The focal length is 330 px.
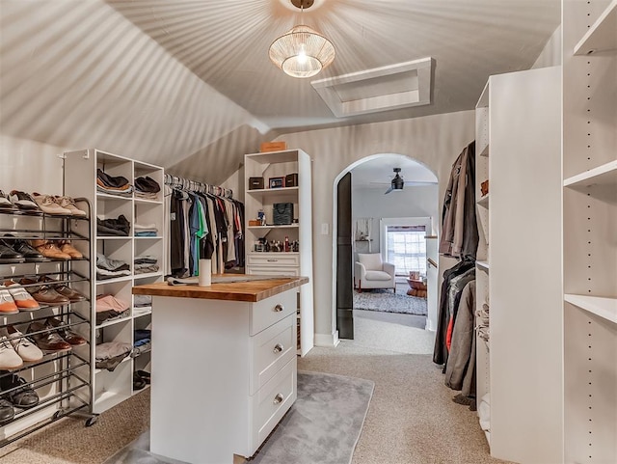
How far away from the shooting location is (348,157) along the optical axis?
3639 millimetres

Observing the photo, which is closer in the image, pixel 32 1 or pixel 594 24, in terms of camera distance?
pixel 594 24

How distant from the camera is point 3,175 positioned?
2018 mm

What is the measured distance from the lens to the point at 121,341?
8.23 ft

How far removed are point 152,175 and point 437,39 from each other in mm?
2359

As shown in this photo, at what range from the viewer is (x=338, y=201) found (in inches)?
155

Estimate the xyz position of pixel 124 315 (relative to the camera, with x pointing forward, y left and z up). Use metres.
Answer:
(2.47, 1.36, -0.62)

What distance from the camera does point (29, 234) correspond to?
7.15 ft

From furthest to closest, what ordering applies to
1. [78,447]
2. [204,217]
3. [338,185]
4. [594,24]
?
[338,185], [204,217], [78,447], [594,24]

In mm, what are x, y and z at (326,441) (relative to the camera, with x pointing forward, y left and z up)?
(1850, -99, -1163)

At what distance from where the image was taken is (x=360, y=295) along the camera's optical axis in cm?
675

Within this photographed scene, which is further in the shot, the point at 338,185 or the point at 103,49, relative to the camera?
the point at 338,185

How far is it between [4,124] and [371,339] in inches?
144

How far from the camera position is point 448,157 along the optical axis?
3.30 metres

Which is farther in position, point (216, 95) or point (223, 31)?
point (216, 95)

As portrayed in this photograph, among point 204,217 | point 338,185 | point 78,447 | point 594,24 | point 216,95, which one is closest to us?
point 594,24

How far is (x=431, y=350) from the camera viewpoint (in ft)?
11.2

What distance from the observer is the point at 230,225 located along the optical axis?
3.56 metres

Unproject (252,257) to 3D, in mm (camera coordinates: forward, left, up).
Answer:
(3537, 600, -267)

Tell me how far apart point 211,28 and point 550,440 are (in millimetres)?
2825

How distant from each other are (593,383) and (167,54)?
256cm

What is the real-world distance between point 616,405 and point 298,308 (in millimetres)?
2707

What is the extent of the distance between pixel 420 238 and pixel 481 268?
5.90 meters
